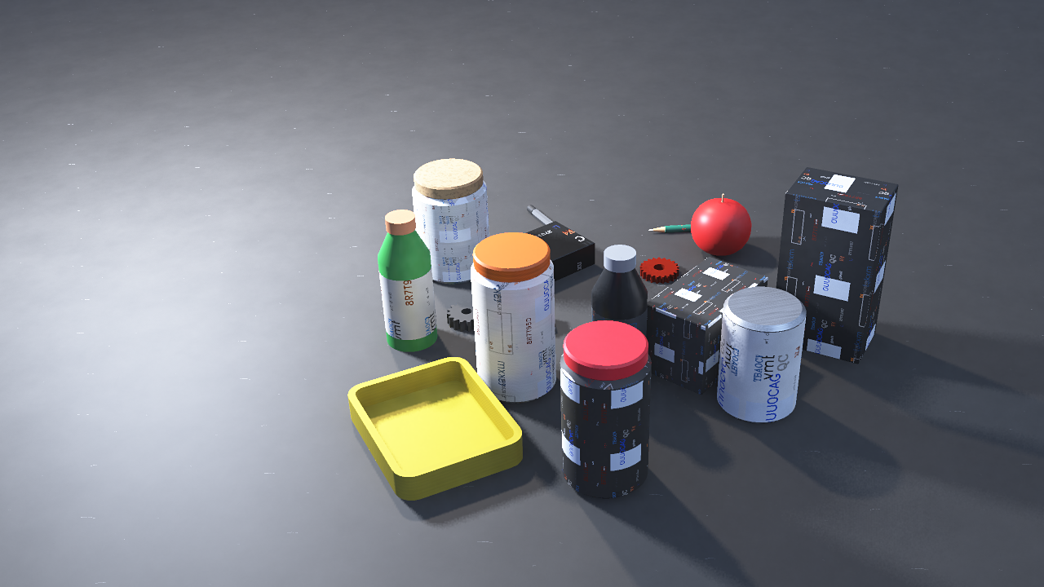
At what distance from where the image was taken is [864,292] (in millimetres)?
1088

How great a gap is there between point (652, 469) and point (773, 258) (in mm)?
405

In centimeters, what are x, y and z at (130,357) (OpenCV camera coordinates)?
(-41.0, 6.7, 118.4)

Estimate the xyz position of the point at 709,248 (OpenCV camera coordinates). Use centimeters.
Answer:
(21.5, -5.2, 130.0)

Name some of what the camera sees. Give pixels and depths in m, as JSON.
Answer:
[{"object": "box", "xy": [836, 258], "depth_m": 1.085}, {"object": "bottle", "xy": [406, 284], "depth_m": 1.133}]

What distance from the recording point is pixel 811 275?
3.635 ft

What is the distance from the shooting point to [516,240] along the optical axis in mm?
1059

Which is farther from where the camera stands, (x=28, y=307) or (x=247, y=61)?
(x=247, y=61)

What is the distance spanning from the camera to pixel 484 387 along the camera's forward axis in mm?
1073

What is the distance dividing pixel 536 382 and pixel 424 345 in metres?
0.153

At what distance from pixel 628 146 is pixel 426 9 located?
0.732 metres

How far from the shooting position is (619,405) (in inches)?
36.10

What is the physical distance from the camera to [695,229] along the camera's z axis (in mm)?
1303

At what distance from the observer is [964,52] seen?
186.2 centimetres

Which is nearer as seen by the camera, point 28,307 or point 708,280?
point 708,280

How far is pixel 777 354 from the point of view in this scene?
1010mm

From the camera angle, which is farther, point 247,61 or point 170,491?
point 247,61

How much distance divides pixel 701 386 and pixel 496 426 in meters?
0.203
